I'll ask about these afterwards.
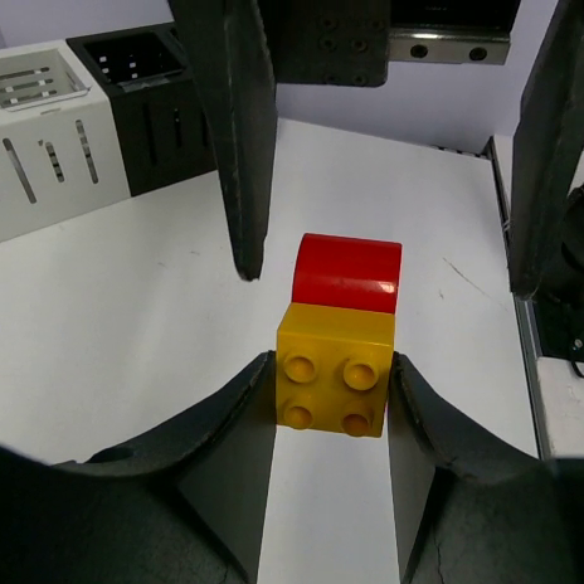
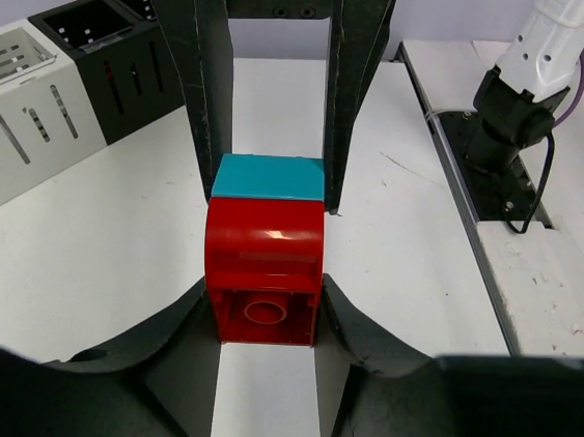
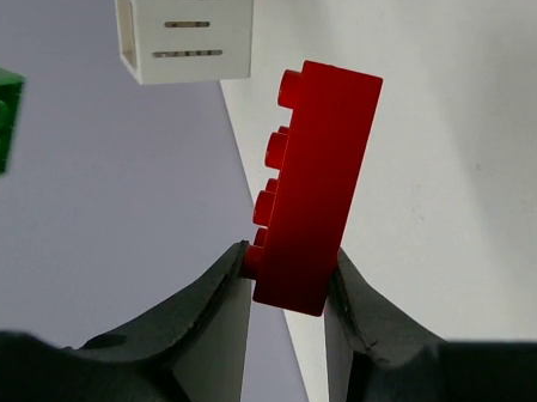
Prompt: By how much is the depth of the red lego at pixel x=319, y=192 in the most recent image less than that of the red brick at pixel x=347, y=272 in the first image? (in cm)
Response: 3.2 centimeters

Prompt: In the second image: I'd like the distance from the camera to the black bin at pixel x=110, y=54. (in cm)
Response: about 45.6 centimeters

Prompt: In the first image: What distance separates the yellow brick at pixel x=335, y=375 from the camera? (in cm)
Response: about 13.4 centimeters

